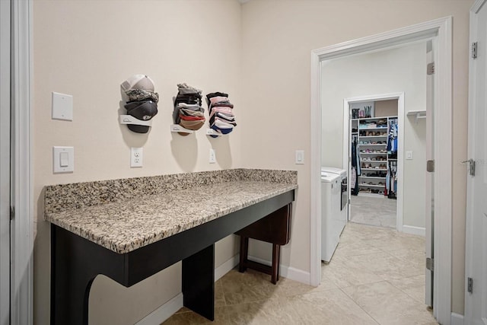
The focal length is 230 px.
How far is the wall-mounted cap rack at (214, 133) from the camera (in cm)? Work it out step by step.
Edge pixels: (207, 130), (220, 136)
Actual size ≈ 12.2 cm
Size in pixels = √((220 − 207)² + (136 − 130)²) = 14 px
Depth = focal length × actual size ÷ size in pixels = 230 × 12.2 ÷ 14 = 200.4 cm
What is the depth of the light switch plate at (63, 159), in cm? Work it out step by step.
Edge pixels: (63, 146), (63, 173)
Actual size ≈ 12.5 cm
Size in pixels = 173 − 146 = 27 px
Depth = focal length × actual size ÷ size in pixels = 230 × 12.5 ÷ 27 = 106.5 cm
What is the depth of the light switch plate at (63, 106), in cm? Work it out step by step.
Edge pixels: (62, 93), (62, 120)
Actual size ≈ 12.6 cm
Size in pixels = 120 − 93 = 27 px
Depth = focal length × actual size ÷ size in pixels = 230 × 12.6 ÷ 27 = 107.3 cm
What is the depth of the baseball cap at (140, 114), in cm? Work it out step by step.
Edge pixels: (141, 100), (141, 133)
Actual size ≈ 18.7 cm
Size in pixels = 133 − 100 = 33 px
Depth = focal length × actual size ÷ size in pixels = 230 × 18.7 ÷ 33 = 130.3 cm
